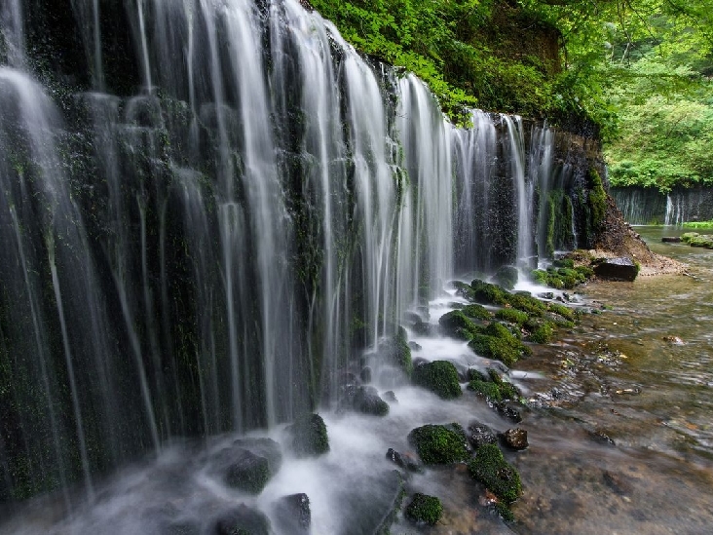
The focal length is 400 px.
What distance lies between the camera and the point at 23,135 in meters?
2.55

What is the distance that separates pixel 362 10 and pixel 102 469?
7131 mm

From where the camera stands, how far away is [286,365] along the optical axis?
14.2ft

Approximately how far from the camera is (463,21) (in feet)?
37.6

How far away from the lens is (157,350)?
3.42 metres

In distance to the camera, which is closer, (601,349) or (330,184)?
(330,184)

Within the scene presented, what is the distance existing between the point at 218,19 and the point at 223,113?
79 centimetres

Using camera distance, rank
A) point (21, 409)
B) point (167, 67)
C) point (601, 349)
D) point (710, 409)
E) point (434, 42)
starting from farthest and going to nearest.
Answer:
point (434, 42) → point (601, 349) → point (710, 409) → point (167, 67) → point (21, 409)

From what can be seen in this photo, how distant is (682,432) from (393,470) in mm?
2936

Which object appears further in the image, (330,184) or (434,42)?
(434,42)

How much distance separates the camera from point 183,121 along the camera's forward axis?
3.35 metres

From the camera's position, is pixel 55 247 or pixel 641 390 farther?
pixel 641 390

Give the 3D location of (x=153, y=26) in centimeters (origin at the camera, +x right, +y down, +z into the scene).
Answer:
(-163, -193, 316)

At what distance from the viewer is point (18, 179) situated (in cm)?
254

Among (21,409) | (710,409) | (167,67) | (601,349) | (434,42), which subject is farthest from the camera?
(434,42)

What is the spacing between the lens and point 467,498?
3185 millimetres

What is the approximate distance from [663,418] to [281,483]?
395 cm

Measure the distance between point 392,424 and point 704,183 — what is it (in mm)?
31311

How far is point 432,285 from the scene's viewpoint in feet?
29.4

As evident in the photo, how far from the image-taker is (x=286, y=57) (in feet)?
13.2

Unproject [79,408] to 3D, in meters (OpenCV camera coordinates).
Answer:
(-2.15, 1.09, 3.04)

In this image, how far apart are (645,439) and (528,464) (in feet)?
4.30

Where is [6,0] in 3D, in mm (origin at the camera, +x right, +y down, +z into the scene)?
(-2247, -1711, 2505)
